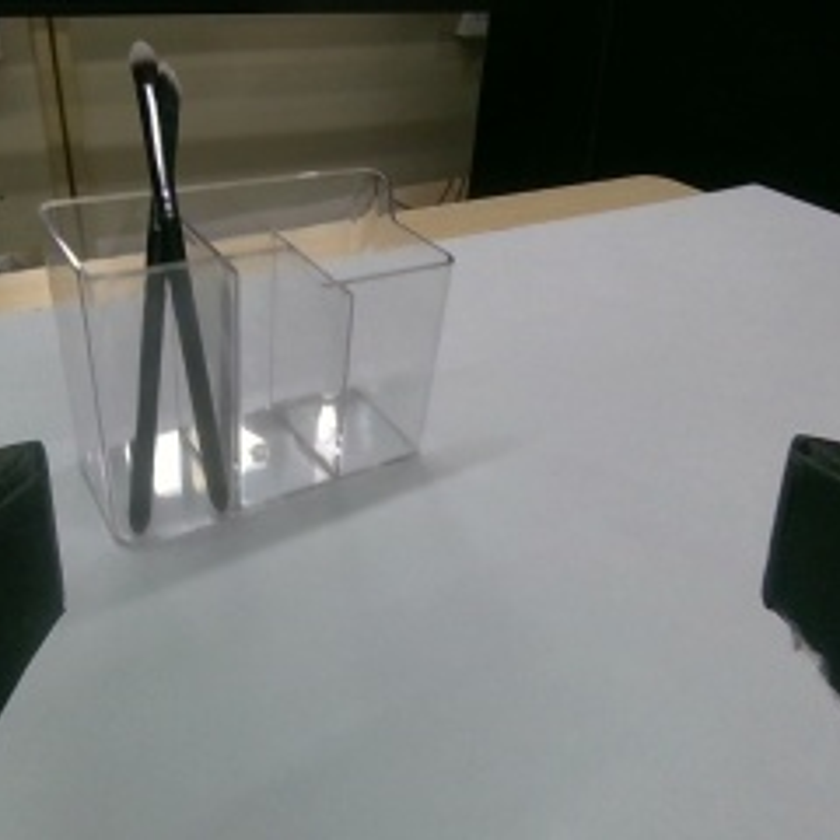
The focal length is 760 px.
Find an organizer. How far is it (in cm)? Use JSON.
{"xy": [316, 281], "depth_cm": 23.6}
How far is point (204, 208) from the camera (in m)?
0.27
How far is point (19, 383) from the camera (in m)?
0.34
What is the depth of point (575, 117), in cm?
147.0
